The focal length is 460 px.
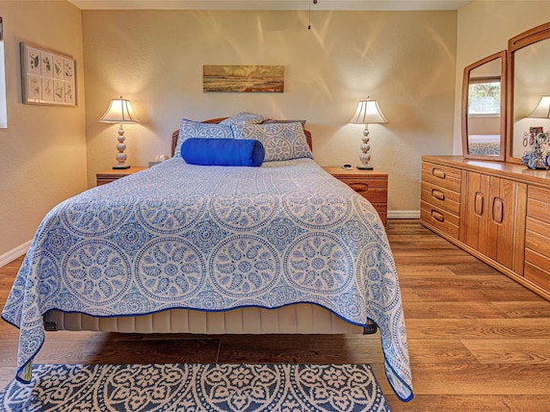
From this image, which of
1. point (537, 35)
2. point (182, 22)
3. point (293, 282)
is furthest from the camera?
point (182, 22)

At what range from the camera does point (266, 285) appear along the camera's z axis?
1.75m

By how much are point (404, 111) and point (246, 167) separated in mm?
2283

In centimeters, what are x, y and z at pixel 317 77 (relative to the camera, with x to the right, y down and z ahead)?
(43, -130, 468)

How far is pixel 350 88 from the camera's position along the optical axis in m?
4.71

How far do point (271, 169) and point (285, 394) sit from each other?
5.34ft

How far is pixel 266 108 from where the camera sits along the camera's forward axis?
15.4ft

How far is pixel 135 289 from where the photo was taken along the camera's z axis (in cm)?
174

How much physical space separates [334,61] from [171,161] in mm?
2090

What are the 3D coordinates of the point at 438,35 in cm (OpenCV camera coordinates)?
(164, -171, 467)

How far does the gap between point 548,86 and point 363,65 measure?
76.1 inches

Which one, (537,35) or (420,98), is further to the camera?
(420,98)

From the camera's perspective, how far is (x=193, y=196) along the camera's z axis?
1.88m

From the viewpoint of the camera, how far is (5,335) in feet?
7.10

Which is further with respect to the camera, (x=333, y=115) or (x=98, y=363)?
(x=333, y=115)

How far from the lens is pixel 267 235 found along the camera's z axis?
1753 millimetres

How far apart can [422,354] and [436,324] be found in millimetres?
359

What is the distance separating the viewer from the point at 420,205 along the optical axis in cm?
483

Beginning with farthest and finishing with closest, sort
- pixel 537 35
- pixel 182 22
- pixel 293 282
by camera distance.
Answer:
pixel 182 22 > pixel 537 35 > pixel 293 282

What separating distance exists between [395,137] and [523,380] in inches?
131

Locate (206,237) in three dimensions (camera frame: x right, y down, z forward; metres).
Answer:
(-0.26, 0.12, 1.74)

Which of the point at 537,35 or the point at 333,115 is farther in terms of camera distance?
the point at 333,115

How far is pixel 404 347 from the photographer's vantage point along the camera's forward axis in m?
1.66
